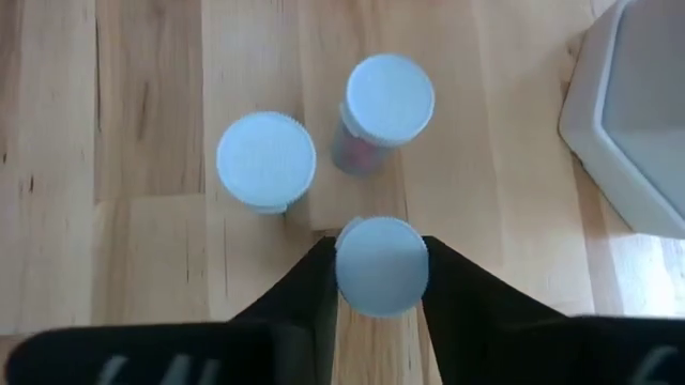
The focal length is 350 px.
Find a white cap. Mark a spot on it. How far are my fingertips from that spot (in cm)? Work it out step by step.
Where the fingertips would meet: at (383, 252), depth ≈ 10.9 cm
White cap: at (381, 266), depth ≈ 9.3 cm
Ahead = object depth - fingertip depth = 9.3 - 10.9 = -1.6 cm
Right of the fingertips ≈ -0.2 cm
Down from the fingertips ≈ 0.1 cm
Distance = √(ahead² + right² + down²) = √((-1.6)² + (-0.2)² + 0.1²) = 1.6 cm
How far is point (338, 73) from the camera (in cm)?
16.3
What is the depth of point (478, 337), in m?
0.061
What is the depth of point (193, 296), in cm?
14.1
